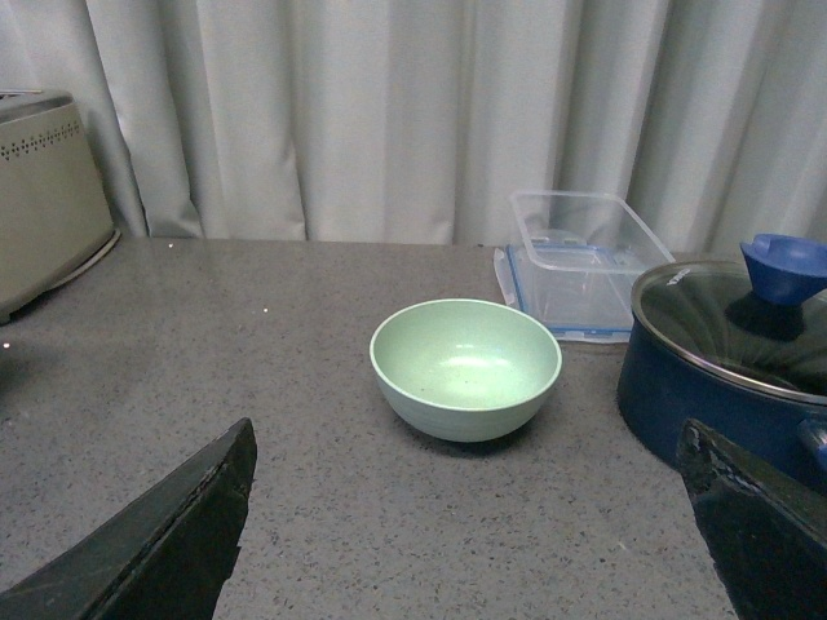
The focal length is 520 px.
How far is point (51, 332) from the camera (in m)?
0.511
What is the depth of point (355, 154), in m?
0.633
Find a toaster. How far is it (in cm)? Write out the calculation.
Location: (56, 220)
Endpoints: (58, 91), (58, 283)
Size in pixels = 283 - 91 = 192 px
True size: about 21.7 cm
Distance from the camera = focal length * true size / size in pixels = 520 * 21.7 / 192 = 58.8 cm
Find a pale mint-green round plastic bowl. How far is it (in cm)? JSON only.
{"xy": [467, 368], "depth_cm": 43.3}
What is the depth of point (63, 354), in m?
0.477
